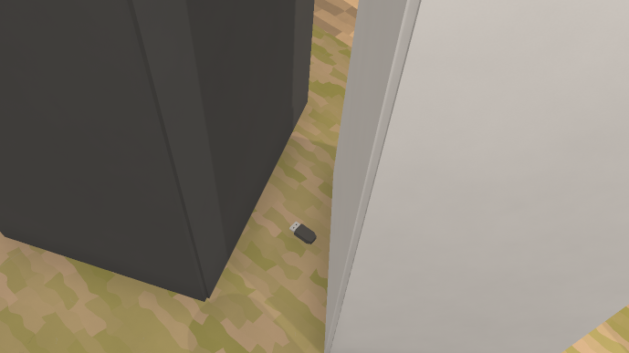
Q: Find the distance between point (x=1, y=329) and the camera. Answer in cm.
A: 57.5 centimeters
Q: I'd like to know which is nearer the camera: point (x=405, y=241) or the plug at (x=303, y=233).
A: Point (x=405, y=241)
Q: From where this photo was taken, how far away is point (x=11, y=238), in cm?
A: 64.1 centimeters
Q: Of point (x=447, y=268) and point (x=548, y=27), which is a longer way from the camera?
A: Point (x=447, y=268)
Q: Which is nearer to us in this shot, point (x=534, y=330) or point (x=47, y=239)?
A: Point (x=534, y=330)
